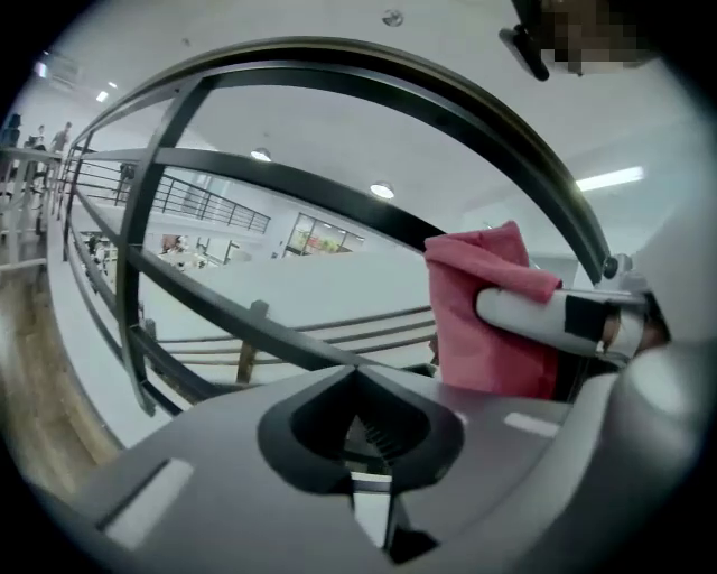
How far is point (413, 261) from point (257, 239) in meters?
7.008

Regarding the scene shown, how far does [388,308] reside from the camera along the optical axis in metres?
1.621

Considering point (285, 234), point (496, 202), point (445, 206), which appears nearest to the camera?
point (496, 202)

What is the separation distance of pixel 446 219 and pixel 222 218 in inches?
248.24

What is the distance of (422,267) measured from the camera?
1.600 meters

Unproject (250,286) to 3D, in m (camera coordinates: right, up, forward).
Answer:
(-1.110, 0.009, 1.623)

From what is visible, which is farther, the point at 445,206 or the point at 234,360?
the point at 445,206

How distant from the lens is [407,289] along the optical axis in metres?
1.608

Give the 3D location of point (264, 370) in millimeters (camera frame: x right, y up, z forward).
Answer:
(-1070, -981, 1745)

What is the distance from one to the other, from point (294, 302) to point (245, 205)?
19.007 ft

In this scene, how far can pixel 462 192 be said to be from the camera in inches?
86.73

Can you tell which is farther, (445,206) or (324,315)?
(445,206)

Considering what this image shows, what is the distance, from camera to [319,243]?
24.112 feet

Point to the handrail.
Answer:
[448, 96]

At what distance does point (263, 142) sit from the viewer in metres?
3.476

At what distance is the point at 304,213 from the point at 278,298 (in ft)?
21.824

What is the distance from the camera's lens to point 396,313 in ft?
5.303

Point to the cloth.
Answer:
(482,335)

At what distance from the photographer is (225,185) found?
3987 millimetres
